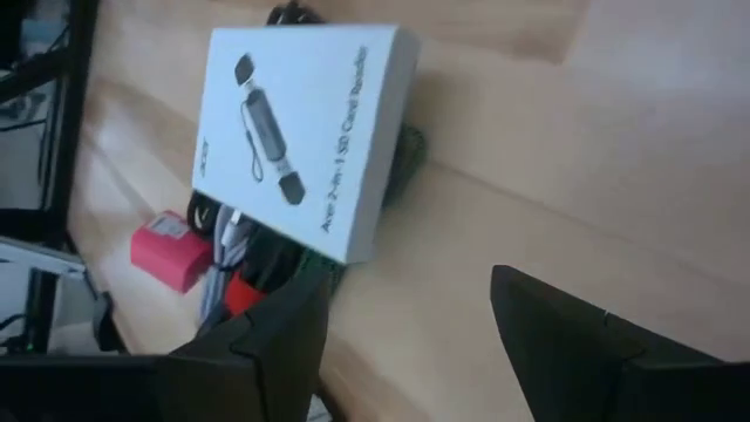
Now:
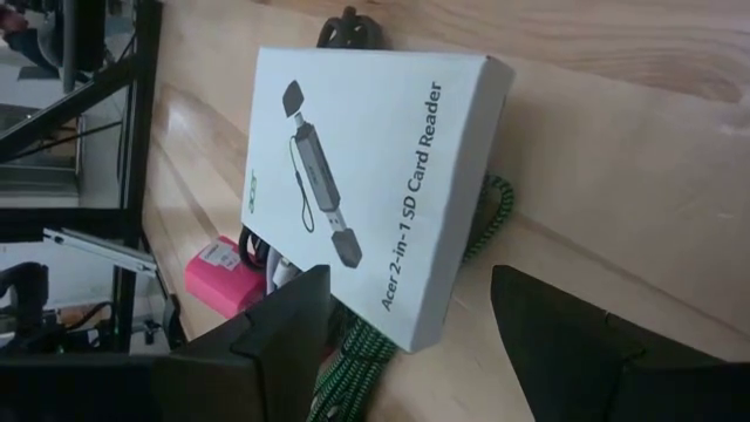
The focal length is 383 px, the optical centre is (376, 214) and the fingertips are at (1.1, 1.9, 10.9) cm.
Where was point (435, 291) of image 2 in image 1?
[365, 211]
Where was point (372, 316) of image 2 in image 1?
[313, 240]
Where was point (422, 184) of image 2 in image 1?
[353, 124]
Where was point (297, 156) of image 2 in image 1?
[247, 117]
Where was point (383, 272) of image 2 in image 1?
[323, 202]
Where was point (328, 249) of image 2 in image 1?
[276, 194]
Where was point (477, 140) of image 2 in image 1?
[394, 89]
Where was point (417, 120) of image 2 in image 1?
[348, 76]
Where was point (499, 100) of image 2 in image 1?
[411, 60]
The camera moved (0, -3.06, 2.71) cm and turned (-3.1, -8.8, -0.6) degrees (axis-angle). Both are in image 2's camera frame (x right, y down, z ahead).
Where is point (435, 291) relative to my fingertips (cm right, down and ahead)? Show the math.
Same point in image 1: (365, 211)
Lens distortion: small
Corrected for the turn = (365, 211) rotated by (3.1, 8.8, 0.6) degrees = (424, 190)
Disparity in y = 190 - 291 = -101 px
Pixels from centre = 190 - 214 = -24 px
Depth = (focal length * move down - pixels from centre * move ahead) / disparity = (383 * (-3.06) - (-24) * 2.71) / (-101) = (-1171.98 - (-65.04)) / (-101) = -1106.94 / (-101) = 11.0 cm
Right of the camera = (x - centre x) * depth / focal length = (435 - 376) * 11.0 / 383 = 1.7 cm
Down from the camera = (y - centre y) * depth / focal length = (291 - 214) * 11.0 / 383 = 2.2 cm
From the fingertips = (right, down, depth) - fingertips = (1.7, 2.2, 11.0) - (1.1, 1.9, 10.9) = (0.6, 0.3, 0.1) cm
Between the fingers? yes
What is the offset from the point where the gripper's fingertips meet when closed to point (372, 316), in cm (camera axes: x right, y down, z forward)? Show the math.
Same point in image 1: (313, 240)
Lens distortion: small
Corrected for the turn = (313, 240) rotated by (3.1, 8.8, 0.6) degrees = (372, 219)
Disparity in y = 219 - 316 = -97 px
Pixels from centre = 219 - 214 = 5 px
Depth = (focal length * move down - pixels from centre * move ahead) / disparity = (383 * (-3.06) - 5 * 2.71) / (-97) = (-1171.98 - 13.55) / (-97) = -1185.53 / (-97) = 12.2 cm
Right of the camera = (x - centre x) * depth / focal length = (372 - 376) * 12.2 / 383 = -0.1 cm
Down from the camera = (y - centre y) * depth / focal length = (316 - 214) * 12.2 / 383 = 3.2 cm
From the fingertips = (right, down, depth) - fingertips = (-0.1, 3.2, 12.2) - (1.1, 1.9, 10.9) = (-1.2, 1.3, 1.3) cm
Between the fingers? maybe
